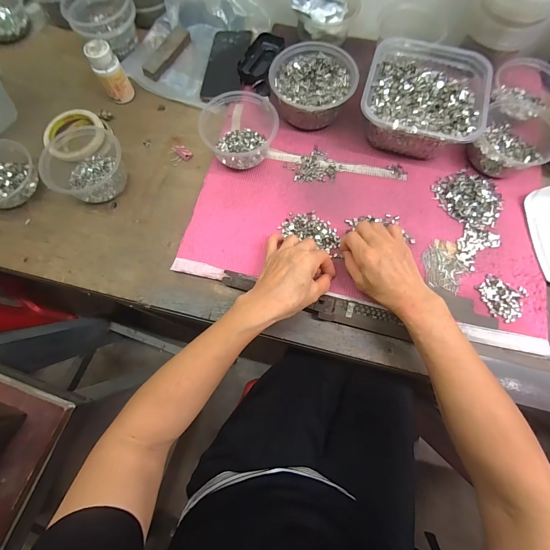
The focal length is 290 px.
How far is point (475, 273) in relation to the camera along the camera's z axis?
408 millimetres

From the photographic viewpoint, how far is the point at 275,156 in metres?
0.474

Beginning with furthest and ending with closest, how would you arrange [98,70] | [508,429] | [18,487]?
[98,70]
[18,487]
[508,429]

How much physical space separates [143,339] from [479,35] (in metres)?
1.059

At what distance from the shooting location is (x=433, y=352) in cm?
31.1

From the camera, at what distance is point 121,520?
233 mm

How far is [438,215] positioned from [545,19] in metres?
0.322

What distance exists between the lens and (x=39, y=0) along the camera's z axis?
0.535 m

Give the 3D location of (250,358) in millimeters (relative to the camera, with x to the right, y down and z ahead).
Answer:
(-91, 313, 1073)

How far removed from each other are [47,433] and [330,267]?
453 millimetres

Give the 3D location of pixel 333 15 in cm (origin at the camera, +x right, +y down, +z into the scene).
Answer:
(10.1, -44.3, 48.9)

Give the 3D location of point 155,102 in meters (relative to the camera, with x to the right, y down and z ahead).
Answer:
(-0.218, -0.314, 0.522)

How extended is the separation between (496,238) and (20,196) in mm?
729

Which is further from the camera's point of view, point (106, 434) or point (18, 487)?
point (18, 487)

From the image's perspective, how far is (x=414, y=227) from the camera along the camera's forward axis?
1.417 ft

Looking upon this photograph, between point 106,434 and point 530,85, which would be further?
point 530,85

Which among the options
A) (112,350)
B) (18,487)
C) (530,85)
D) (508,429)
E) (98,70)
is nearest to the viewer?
(508,429)

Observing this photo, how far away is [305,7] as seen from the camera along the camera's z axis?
0.482 m

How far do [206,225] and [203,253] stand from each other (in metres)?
0.045

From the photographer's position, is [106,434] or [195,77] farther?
[195,77]

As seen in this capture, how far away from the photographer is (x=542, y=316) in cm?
38.9

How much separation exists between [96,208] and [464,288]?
22.38 inches

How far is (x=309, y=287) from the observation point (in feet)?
1.133
